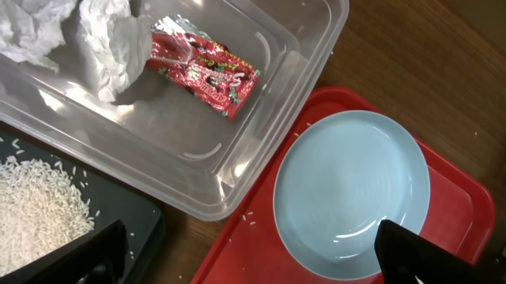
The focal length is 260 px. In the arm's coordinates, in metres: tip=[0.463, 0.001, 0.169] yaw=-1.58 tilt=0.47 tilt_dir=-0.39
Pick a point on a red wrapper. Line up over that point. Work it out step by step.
Red wrapper: at (194, 60)
Where the gripper would land: (231, 190)
Error right in the picture ~ -0.028 m
Error up in the picture ~ 0.105 m
Picture right, in the arm's axes = (cos(yaw), sin(yaw)) = (cos(-1.58), sin(-1.58)) = (-0.009, -1.000)
Picture up, in the arm's axes = (-sin(yaw), cos(yaw)) = (1.000, -0.009)
Move = error right * picture right + error up * picture up = -0.028 * (-0.009, -1.000) + 0.105 * (1.000, -0.009) = (0.105, 0.027) m
Target = tip + move = (0.463, 0.001) + (0.105, 0.027) = (0.568, 0.028) m
Length of the move = sqrt(0.105**2 + 0.027**2) = 0.108 m
Lined up already (within 0.02 m)? 0.108 >= 0.02, so no
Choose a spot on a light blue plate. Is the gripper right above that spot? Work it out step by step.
Light blue plate: at (352, 181)
Where the gripper would land: (231, 190)
Error right in the picture ~ 0.148 m
Error up in the picture ~ -0.016 m, ignoring height (the point only appears above the landing spot because of the viewpoint)
Picture right, in the arm's axes = (cos(yaw), sin(yaw)) = (cos(-1.58), sin(-1.58)) = (-0.009, -1.000)
Picture up, in the arm's axes = (-sin(yaw), cos(yaw)) = (1.000, -0.009)
Move = error right * picture right + error up * picture up = 0.148 * (-0.009, -1.000) + (-0.016) * (1.000, -0.009) = (-0.017, -0.148) m
Target = tip + move = (0.463, 0.001) + (-0.017, -0.148) = (0.446, -0.147) m
Length of the move = sqrt((-0.017)**2 + (-0.148)**2) = 0.149 m
Lined up (within 0.02 m)? 0.149 >= 0.02, so no
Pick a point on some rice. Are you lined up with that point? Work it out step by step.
Rice: at (44, 211)
Where the gripper would land: (231, 190)
Error right in the picture ~ -0.167 m
Error up in the picture ~ -0.037 m
Picture right, in the arm's axes = (cos(yaw), sin(yaw)) = (cos(-1.58), sin(-1.58)) = (-0.009, -1.000)
Picture up, in the arm's axes = (-sin(yaw), cos(yaw)) = (1.000, -0.009)
Move = error right * picture right + error up * picture up = -0.167 * (-0.009, -1.000) + (-0.037) * (1.000, -0.009) = (-0.035, 0.167) m
Target = tip + move = (0.463, 0.001) + (-0.035, 0.167) = (0.428, 0.168) m
Length of the move = sqrt((-0.035)**2 + 0.167**2) = 0.171 m
Lined up (within 0.02 m)? 0.171 >= 0.02, so no
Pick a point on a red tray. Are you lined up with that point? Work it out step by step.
Red tray: at (248, 259)
Where the gripper would land: (231, 190)
Error right in the picture ~ 0.029 m
Error up in the picture ~ -0.097 m
Picture right, in the arm's axes = (cos(yaw), sin(yaw)) = (cos(-1.58), sin(-1.58)) = (-0.009, -1.000)
Picture up, in the arm's axes = (-sin(yaw), cos(yaw)) = (1.000, -0.009)
Move = error right * picture right + error up * picture up = 0.029 * (-0.009, -1.000) + (-0.097) * (1.000, -0.009) = (-0.097, -0.028) m
Target = tip + move = (0.463, 0.001) + (-0.097, -0.028) = (0.366, -0.027) m
Length of the move = sqrt((-0.097)**2 + (-0.028)**2) = 0.101 m
Lined up (within 0.02 m)? 0.101 >= 0.02, so no
